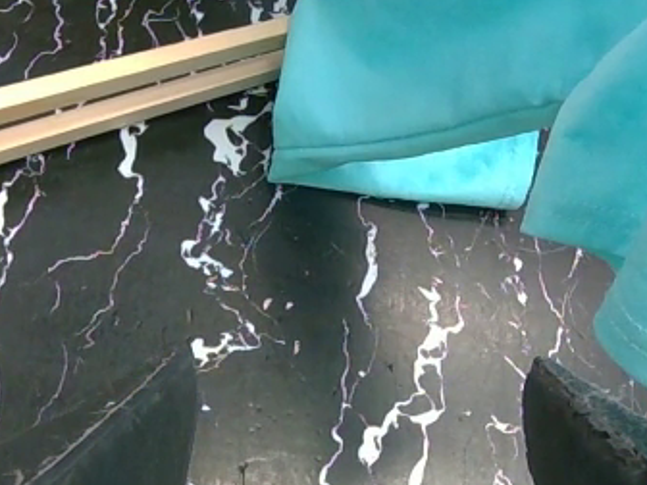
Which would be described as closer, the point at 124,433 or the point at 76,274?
the point at 124,433

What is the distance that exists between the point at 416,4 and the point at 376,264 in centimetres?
14.8

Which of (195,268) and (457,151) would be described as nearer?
(195,268)

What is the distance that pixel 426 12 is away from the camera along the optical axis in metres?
0.337

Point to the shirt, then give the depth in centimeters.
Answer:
(428, 76), 35.0 centimeters

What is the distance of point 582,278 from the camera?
453mm

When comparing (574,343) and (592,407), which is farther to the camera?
(574,343)

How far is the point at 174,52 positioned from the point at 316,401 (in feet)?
0.653

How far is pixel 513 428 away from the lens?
0.397 meters

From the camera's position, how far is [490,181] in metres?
0.450

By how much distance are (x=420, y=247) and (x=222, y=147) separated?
12.9 cm

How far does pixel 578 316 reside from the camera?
0.439 meters

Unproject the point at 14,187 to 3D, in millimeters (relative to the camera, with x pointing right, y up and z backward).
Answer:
(-161, 28, -405)

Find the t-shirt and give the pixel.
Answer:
(630,18)

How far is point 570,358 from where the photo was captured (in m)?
0.425

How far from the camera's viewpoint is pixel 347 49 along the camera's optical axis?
39.4 centimetres

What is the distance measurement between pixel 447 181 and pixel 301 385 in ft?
0.501

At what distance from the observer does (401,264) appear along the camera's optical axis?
43.1 cm

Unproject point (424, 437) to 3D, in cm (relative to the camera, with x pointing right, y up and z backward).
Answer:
(5.3, -10.1, -38.5)
